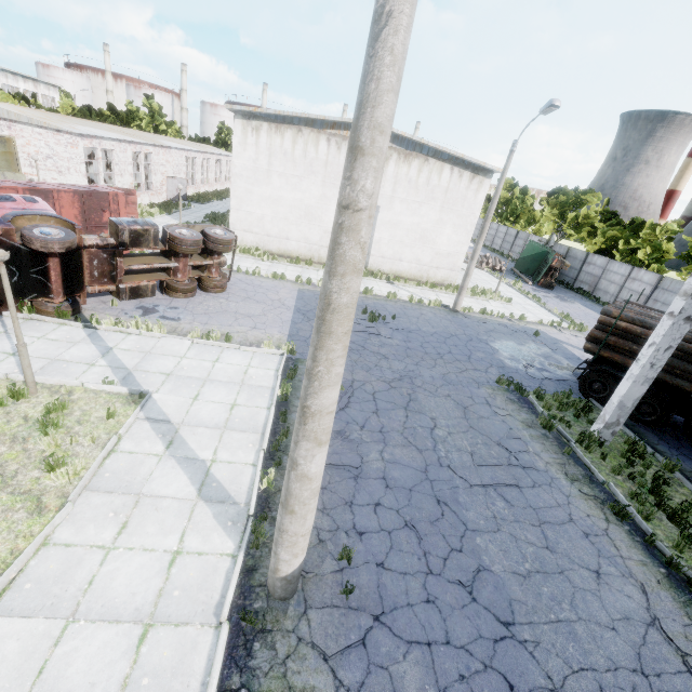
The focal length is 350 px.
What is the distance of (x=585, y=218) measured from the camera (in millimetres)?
40344

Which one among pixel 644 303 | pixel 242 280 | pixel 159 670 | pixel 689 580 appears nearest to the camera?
pixel 159 670

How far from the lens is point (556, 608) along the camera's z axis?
6066 mm

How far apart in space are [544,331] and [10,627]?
2330cm

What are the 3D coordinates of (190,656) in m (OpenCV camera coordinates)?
(-2.04, 4.09, 4.55)

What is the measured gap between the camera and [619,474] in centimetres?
969

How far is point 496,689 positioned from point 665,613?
13.2 ft

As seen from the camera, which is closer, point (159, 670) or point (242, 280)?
point (159, 670)

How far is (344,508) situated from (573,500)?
5857mm

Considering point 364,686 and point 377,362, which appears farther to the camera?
point 377,362

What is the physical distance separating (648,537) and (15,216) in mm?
18629

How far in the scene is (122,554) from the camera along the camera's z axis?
5484mm

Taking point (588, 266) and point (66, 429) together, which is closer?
point (66, 429)

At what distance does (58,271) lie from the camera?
36.3 ft

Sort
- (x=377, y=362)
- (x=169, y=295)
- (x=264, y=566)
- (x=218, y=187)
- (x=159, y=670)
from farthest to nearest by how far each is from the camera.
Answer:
(x=218, y=187) > (x=169, y=295) > (x=377, y=362) > (x=264, y=566) > (x=159, y=670)

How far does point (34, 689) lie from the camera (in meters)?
4.03

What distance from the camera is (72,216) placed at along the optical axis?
15.1m

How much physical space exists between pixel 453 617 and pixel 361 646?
162 centimetres

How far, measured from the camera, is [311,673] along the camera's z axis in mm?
4648

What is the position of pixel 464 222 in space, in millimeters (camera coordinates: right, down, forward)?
(8100, -8470, 23672)

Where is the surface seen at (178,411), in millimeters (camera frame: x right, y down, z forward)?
(-4127, 1616, 8547)

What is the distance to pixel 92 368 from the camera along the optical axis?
942 centimetres

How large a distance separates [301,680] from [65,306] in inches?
495
